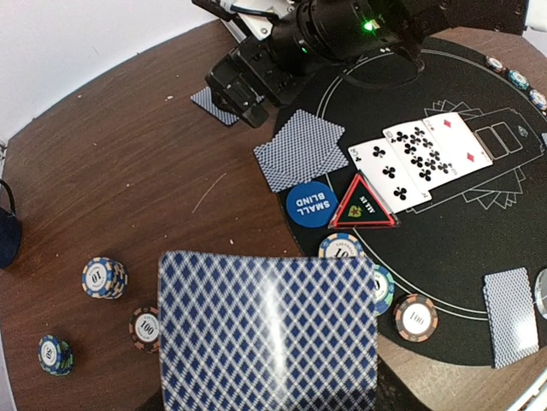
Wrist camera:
Q: I'm about to grab the blue button. How wide is it? Tell me briefly.
A: Around 0.048 m, I'd say.
Q: Estimate how far from the lens the card at (374,157) is. Tell me briefly.
A: Somewhere near 0.291 m.
